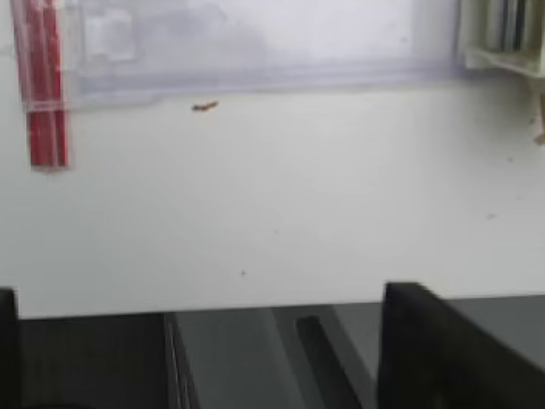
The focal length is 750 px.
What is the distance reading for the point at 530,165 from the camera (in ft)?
0.769

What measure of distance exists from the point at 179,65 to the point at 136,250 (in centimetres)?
5.7

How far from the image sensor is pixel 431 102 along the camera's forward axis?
0.730 ft

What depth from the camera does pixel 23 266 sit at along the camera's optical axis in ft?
0.721

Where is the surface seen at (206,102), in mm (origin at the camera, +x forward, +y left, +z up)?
(212, 19, 29)

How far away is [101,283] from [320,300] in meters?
0.068

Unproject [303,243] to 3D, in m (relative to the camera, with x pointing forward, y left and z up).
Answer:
(0.231, -0.009, -0.012)

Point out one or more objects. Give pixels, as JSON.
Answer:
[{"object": "clear holder", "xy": [289, 23]}]

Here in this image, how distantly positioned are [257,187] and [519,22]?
0.271ft

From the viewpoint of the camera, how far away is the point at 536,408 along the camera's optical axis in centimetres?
8.4

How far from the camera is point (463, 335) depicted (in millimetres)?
101

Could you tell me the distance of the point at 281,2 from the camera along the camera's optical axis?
0.673 feet

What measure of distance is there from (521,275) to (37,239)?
149mm

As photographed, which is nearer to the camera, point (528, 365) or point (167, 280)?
point (528, 365)

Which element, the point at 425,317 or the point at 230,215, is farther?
the point at 230,215

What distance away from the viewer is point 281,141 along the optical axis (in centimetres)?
21.9

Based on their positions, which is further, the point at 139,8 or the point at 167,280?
the point at 167,280

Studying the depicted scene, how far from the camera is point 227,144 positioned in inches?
8.54
